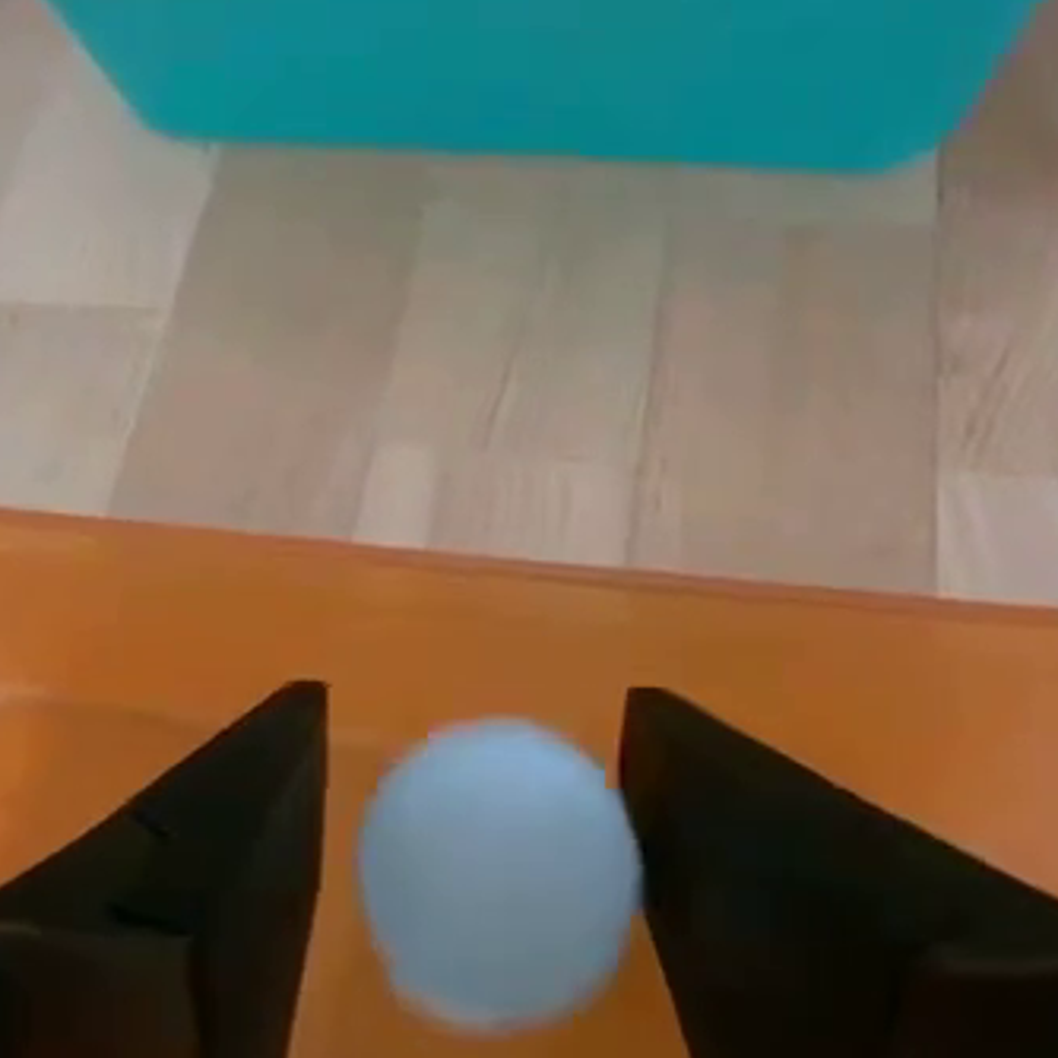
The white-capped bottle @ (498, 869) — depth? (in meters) 0.091 m
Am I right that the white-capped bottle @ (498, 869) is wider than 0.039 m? Nope
